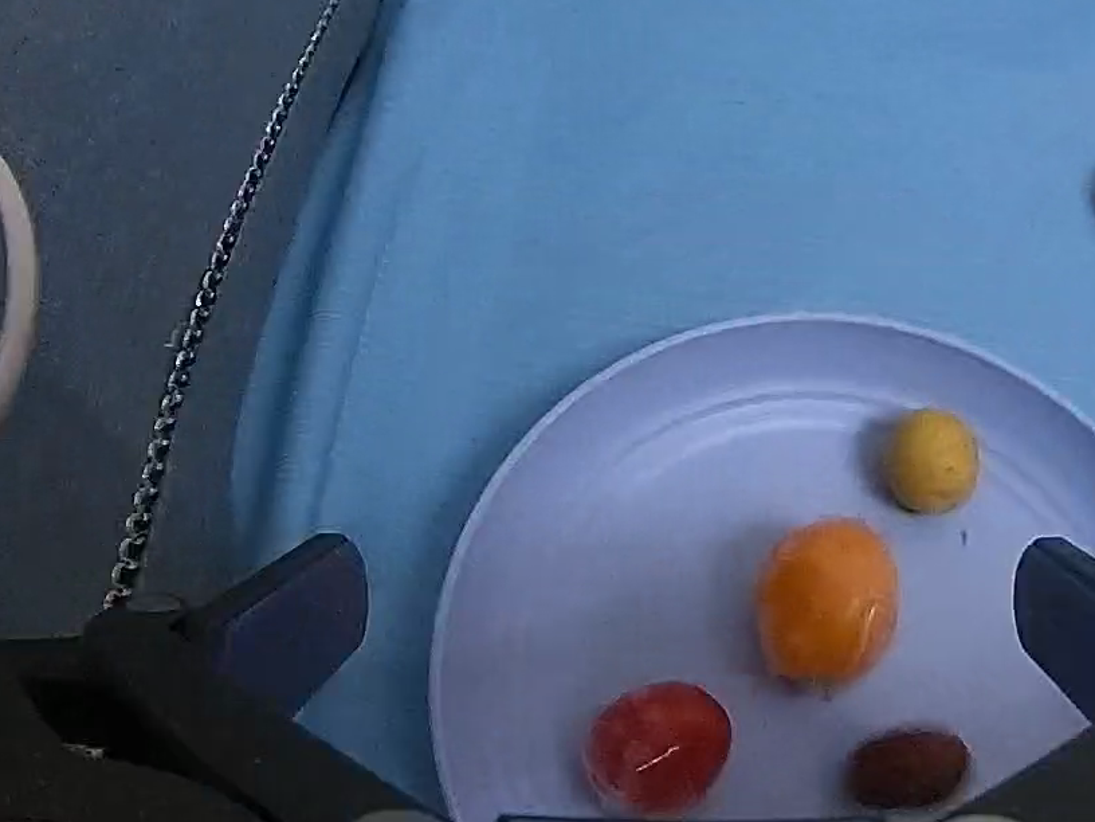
Before the grasp: does the yellowish fruit near (931, 458) fit within a 1 cm grip aperture? Return a boolean.
Answer: false
What's nearer the camera in this picture, the red fruit near (656, 748) or the yellowish fruit near (931, 458)? Tell me briefly.
Answer: Closer: the red fruit
Calculate the distance from the red fruit near (656, 748) to the yellowish fruit near (931, 458). [cm] No need to be exact. Tell me briefly.
Answer: About 11 cm, straight-line.
